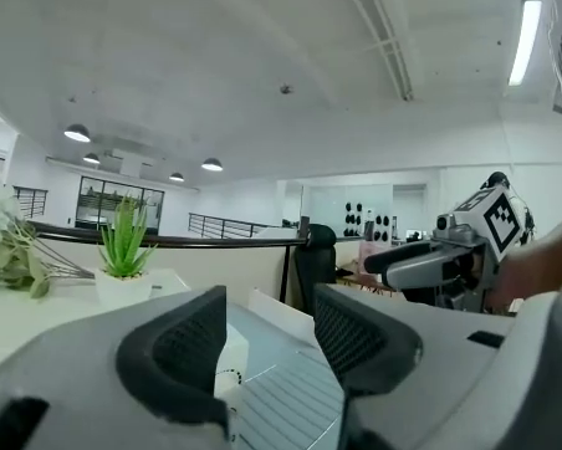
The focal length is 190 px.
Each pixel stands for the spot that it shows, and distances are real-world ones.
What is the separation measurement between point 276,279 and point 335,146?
3.017 meters

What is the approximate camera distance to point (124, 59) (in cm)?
170.0

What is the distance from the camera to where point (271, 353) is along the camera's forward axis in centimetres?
52.6

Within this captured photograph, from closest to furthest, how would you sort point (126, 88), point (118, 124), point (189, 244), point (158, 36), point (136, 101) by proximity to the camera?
point (189, 244)
point (158, 36)
point (126, 88)
point (136, 101)
point (118, 124)

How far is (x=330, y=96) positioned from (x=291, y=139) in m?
1.272

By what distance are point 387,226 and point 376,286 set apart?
142.60 inches

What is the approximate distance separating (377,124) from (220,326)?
3.728 meters

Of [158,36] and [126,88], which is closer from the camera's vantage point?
[158,36]

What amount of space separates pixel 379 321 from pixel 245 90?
3814 millimetres

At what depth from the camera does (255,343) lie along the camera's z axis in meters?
0.567

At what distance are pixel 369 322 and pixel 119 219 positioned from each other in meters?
0.210

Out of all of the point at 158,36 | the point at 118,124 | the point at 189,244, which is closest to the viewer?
the point at 189,244

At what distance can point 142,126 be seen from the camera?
3.597 meters

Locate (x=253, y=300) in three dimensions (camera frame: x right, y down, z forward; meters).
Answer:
(-0.118, 0.332, 0.803)

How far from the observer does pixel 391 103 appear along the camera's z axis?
266.5 cm

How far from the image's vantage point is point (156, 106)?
3.010 metres

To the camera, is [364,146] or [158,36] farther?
[364,146]

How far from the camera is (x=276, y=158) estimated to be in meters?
4.077

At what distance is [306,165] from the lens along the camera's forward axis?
3682 millimetres

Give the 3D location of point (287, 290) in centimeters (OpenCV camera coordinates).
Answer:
(4.9, 45.1, 128.4)

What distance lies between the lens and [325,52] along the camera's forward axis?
1.988m

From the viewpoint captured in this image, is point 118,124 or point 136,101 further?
point 118,124

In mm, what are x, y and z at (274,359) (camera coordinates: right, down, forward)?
(-14, 394, 500)
